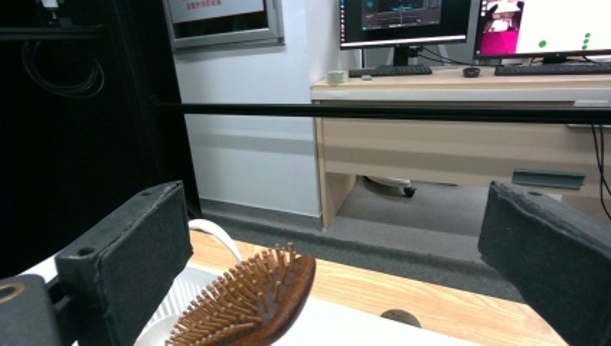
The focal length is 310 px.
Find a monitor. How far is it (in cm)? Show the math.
Pixel: (381, 23)
Opposite edges: (340, 25), (467, 25)
Apparent size = 467 - 340 = 127 px
True size ~ 58.2 cm
Depth = focal length * true size / apparent size = 310 * 58.2 / 127 = 142.1 cm
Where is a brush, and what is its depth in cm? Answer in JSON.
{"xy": [242, 313], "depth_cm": 18.9}
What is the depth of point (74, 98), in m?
1.26
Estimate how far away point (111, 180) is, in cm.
143.3
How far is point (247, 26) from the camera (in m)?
1.34
